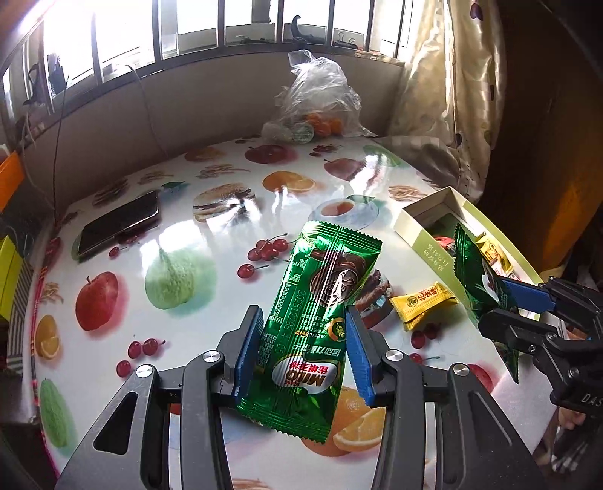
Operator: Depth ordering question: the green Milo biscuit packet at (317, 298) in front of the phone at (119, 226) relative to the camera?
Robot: yes
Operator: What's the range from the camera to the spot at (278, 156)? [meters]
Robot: 0.405 m
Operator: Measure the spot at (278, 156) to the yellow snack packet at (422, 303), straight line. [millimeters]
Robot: 347 mm
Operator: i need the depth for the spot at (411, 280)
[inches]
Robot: 9.6 in
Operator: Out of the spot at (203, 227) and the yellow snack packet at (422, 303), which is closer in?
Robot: the yellow snack packet at (422, 303)
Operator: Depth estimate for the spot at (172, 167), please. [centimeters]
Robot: 38.3 cm
